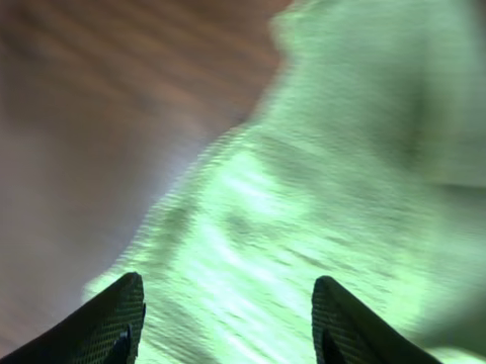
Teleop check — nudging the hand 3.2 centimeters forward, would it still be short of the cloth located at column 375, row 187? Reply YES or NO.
YES
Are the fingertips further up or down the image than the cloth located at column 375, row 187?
down
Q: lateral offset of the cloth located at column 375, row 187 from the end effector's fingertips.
right: 0.067 meters
